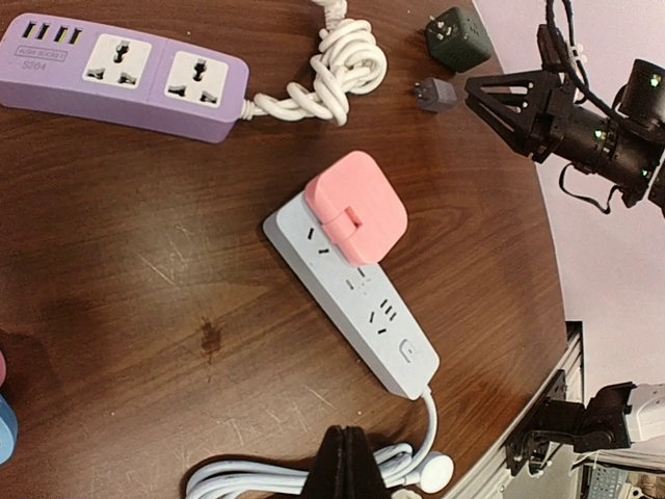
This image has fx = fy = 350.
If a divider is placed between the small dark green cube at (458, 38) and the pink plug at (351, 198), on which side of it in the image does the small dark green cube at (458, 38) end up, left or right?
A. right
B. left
A. right

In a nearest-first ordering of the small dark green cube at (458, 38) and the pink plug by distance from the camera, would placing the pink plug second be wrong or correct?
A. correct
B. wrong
B. wrong

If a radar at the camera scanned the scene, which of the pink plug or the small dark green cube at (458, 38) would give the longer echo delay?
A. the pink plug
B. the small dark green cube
B. the small dark green cube

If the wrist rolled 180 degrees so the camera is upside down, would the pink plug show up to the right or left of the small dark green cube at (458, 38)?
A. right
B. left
A. right

